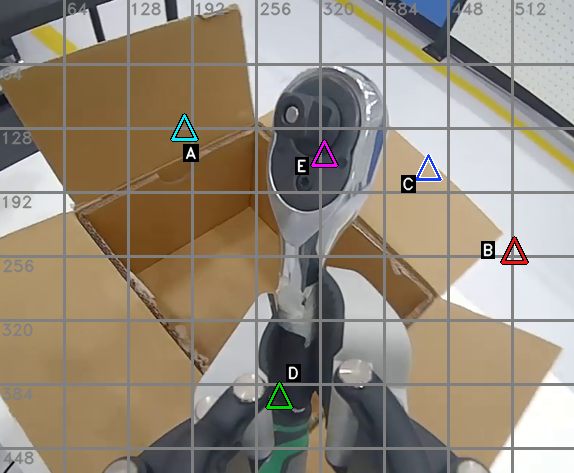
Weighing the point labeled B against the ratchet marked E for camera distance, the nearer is the ratchet marked E.
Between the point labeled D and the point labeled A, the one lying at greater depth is the point labeled A.
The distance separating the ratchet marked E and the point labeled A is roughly 318 millimetres.
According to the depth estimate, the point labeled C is 424 millimetres from the camera.
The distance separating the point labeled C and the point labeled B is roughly 1332 millimetres.
